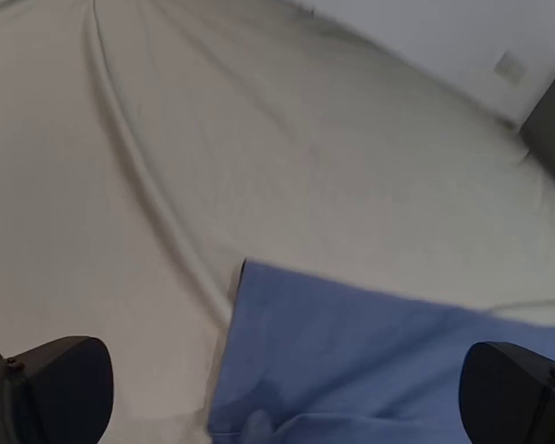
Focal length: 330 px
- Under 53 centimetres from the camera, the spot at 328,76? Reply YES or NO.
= NO
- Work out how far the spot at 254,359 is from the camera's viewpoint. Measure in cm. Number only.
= 23.0
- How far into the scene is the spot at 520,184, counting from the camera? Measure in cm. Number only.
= 76.9
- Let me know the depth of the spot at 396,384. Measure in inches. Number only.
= 9.7
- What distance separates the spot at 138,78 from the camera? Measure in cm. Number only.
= 39.7
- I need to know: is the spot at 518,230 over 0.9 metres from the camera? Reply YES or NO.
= NO
